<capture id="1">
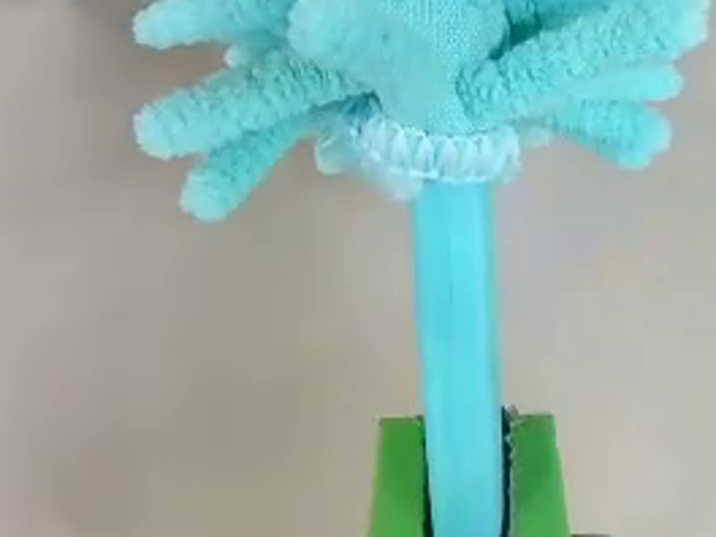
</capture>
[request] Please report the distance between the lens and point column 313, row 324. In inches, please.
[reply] 9.0 inches
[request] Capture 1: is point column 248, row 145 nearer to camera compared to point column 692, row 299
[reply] yes
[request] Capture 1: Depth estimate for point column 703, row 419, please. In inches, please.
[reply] 9.6 inches
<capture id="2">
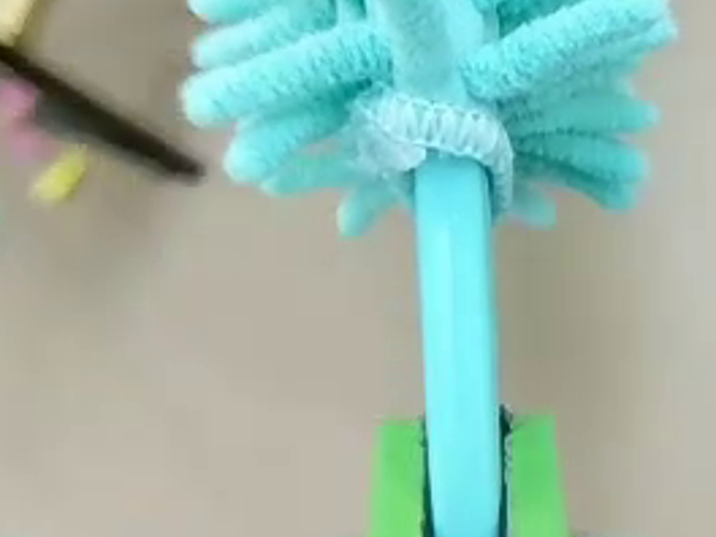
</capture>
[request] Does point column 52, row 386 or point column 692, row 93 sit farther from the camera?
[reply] point column 52, row 386
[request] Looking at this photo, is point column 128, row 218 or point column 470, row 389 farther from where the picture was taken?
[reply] point column 128, row 218
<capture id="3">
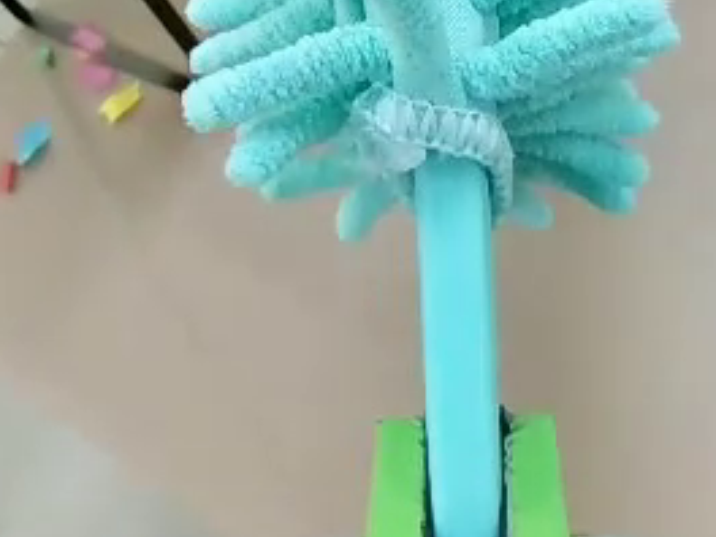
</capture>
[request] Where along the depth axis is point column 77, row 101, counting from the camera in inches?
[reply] 24.2 inches
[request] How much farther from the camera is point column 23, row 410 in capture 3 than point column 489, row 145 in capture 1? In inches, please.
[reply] 60.3 inches
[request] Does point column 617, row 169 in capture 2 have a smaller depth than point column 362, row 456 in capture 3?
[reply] yes
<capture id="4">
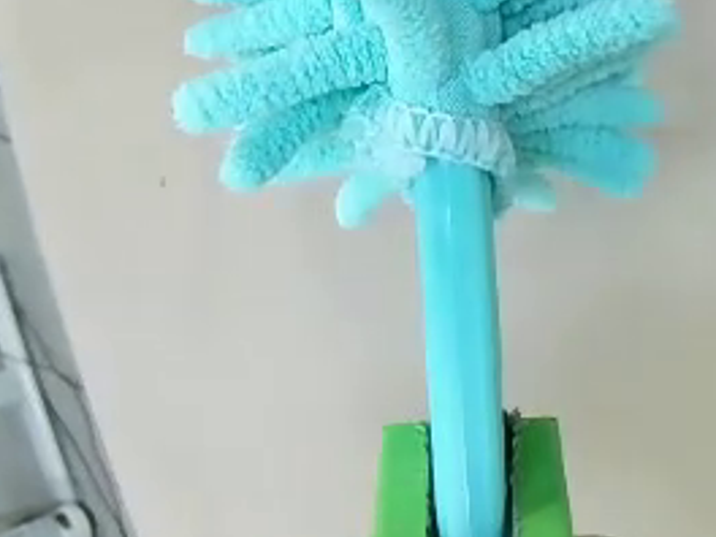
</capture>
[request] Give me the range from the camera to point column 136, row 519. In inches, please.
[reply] 14.7 inches
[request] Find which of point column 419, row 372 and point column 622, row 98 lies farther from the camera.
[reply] point column 419, row 372
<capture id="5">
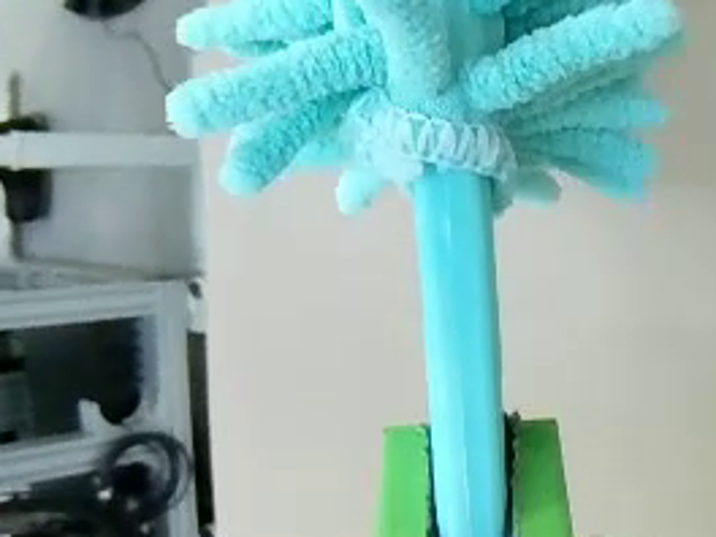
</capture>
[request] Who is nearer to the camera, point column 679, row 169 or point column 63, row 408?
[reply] point column 679, row 169
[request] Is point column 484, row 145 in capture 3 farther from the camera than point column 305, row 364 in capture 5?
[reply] no
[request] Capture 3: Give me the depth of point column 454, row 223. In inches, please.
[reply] 4.9 inches
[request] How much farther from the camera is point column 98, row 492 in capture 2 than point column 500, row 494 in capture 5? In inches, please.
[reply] 13.7 inches
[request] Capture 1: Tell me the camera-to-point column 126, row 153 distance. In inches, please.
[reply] 8.6 inches
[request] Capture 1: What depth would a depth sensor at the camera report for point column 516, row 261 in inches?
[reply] 9.1 inches
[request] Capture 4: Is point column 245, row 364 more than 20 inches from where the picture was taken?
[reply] no
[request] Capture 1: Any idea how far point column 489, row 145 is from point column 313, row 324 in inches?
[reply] 4.9 inches
